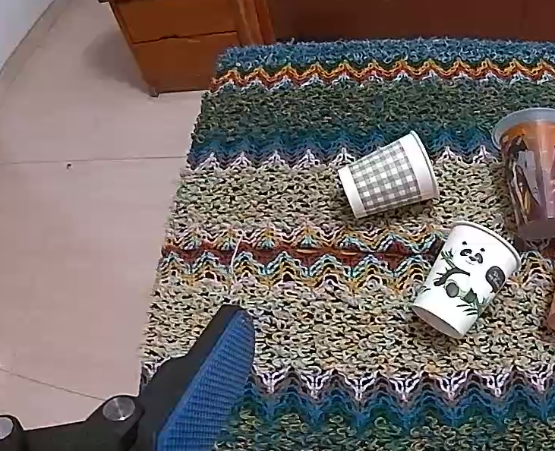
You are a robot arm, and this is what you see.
- viewer distance to the panda cup at (466, 276): 0.355 m
- d(the panda cup at (466, 276), the tall dark printed cup at (538, 171)): 0.131 m
- deeper of the grey checked cup at (386, 177) and point (7, 236): point (7, 236)
- depth reading for the knitted zigzag cloth at (406, 438): 0.360 m
- proximity winner point (156, 443) vs the tall dark printed cup at (538, 171): point (156, 443)
- camera-nearest of point (283, 368) and point (79, 66): point (283, 368)
